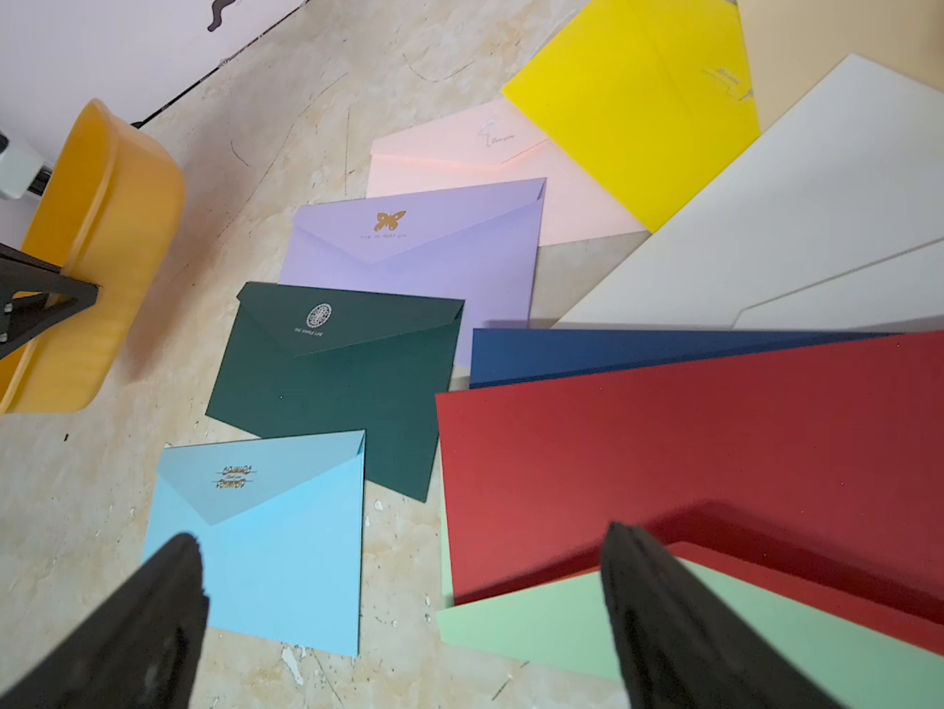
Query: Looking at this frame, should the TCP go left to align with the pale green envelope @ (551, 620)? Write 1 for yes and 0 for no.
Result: 0
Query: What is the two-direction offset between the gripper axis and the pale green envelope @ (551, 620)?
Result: The alignment correction needed for the pale green envelope @ (551, 620) in gripper coordinates is 6 centimetres right and 12 centimetres down.
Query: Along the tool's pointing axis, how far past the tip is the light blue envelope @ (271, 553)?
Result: Depth-wise, along the approach, the light blue envelope @ (271, 553) lies in front of the fingers by 14 centimetres.
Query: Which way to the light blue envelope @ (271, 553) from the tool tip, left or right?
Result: In this image, the light blue envelope @ (271, 553) sits on the gripper's left.
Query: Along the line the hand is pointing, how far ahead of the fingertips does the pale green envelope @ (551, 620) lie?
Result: Moving straight along its axis, the tool tip reaches the level of the pale green envelope @ (551, 620) after 6 centimetres.
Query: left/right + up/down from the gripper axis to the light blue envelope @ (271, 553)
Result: To line the gripper up with the light blue envelope @ (271, 553) in its own frame, it should move 9 centimetres left and 20 centimetres down.
